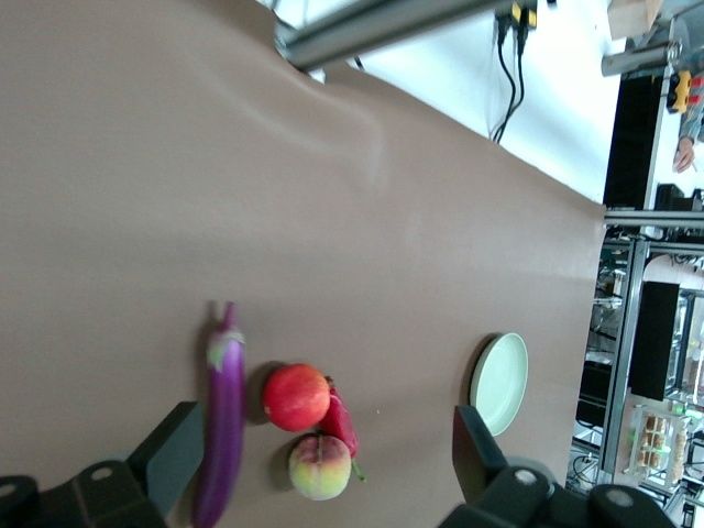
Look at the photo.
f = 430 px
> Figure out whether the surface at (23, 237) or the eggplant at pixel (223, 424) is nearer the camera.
the surface at (23, 237)
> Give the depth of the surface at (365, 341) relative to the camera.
646 millimetres
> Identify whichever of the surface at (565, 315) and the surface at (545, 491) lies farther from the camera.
the surface at (565, 315)
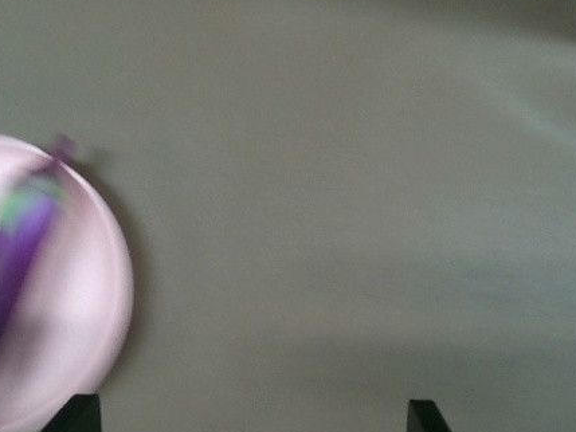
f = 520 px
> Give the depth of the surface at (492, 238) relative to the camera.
391 millimetres
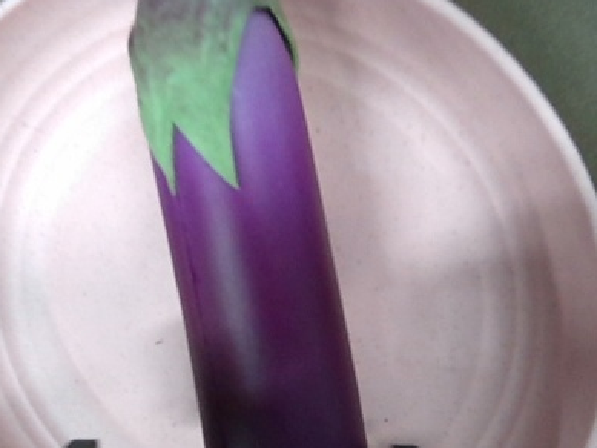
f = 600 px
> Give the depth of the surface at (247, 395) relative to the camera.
122 millimetres
